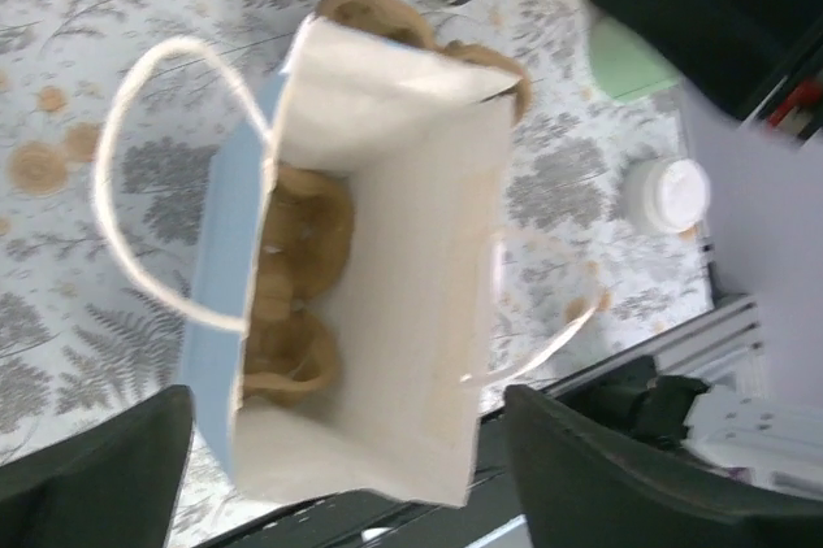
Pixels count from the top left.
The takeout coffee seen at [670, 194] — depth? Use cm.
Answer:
63.7 cm
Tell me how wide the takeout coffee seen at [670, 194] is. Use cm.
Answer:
10.1 cm
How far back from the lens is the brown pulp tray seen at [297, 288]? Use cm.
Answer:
48.2 cm
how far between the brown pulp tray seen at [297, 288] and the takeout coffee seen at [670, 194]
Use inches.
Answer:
17.9 in
